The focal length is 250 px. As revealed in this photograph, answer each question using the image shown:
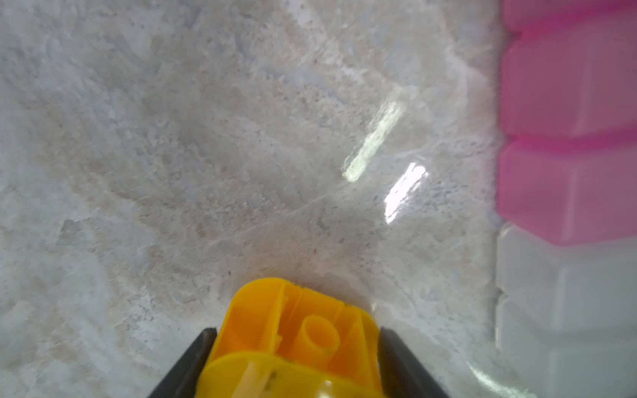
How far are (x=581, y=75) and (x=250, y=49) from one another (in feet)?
0.288

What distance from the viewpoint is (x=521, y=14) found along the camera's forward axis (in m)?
0.075

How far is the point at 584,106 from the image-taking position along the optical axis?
6.7 centimetres

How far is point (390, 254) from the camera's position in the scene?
102mm

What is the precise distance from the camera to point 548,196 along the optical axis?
3.09 inches

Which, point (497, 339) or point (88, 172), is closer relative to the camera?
point (88, 172)

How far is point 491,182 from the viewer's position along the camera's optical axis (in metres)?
0.094

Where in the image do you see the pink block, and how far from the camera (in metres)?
(583, 89), 0.067 metres

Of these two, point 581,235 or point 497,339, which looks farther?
point 497,339

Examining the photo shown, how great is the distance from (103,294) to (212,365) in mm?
81

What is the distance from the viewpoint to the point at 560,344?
8.7cm

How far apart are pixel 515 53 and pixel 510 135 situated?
23 mm

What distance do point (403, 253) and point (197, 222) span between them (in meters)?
0.082

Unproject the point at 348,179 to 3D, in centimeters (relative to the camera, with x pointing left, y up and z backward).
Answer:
(-1.0, 0.7, -9.3)

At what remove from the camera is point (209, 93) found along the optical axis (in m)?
0.083

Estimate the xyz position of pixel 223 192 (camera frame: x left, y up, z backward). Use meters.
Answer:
(0.036, 0.002, -0.094)

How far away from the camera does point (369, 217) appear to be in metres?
0.097

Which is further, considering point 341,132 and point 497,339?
point 497,339
